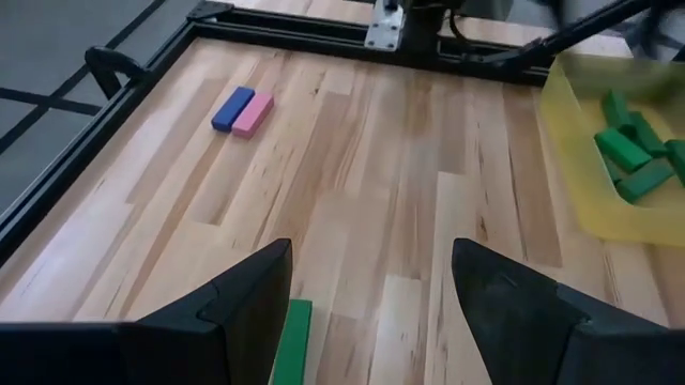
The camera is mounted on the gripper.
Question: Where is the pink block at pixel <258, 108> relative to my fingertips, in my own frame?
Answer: 4.9 in to the left, 0.3 in up, 14.5 in forward

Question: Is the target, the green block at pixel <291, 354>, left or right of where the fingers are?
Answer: left

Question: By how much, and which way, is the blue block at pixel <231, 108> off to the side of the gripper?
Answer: 6.2 in to the left

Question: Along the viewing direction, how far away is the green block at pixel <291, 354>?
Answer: 11.1 in

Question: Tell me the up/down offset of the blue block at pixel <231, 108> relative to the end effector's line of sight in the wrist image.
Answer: 0.3 in up

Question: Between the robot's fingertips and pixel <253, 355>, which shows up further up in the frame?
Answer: the robot's fingertips

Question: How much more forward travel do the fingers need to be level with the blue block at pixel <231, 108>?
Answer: 14.3 in

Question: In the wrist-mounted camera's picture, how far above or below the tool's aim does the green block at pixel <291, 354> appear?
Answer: 6.4 in down

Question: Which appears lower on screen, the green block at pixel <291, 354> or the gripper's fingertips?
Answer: the green block at pixel <291, 354>

